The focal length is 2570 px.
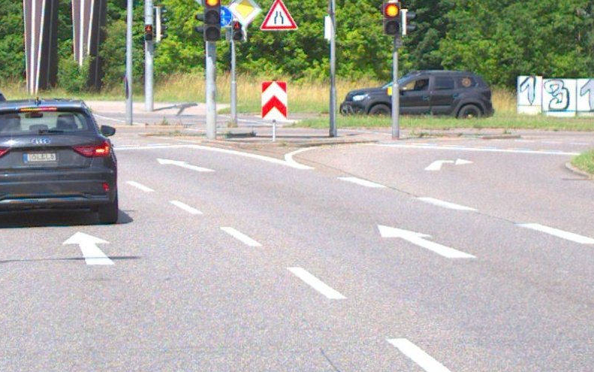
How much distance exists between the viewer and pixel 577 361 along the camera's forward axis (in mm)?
14691

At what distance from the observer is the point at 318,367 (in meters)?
14.3

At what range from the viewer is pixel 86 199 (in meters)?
28.0

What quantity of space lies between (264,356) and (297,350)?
41 cm

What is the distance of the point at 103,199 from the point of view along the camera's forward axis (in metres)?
28.0

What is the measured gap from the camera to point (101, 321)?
17.0 meters

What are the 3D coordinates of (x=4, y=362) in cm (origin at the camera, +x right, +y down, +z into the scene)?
(-167, 100, 1469)

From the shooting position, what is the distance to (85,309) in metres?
17.9

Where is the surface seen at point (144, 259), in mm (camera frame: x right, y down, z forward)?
(-1347, 646, 22689)

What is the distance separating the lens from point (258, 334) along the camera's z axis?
1619 cm

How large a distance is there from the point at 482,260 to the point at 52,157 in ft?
23.6

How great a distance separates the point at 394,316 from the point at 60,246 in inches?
311

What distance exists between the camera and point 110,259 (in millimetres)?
22681

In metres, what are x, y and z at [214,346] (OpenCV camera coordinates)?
(-0.50, 0.96, 15.41)

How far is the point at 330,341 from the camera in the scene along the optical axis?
15662mm
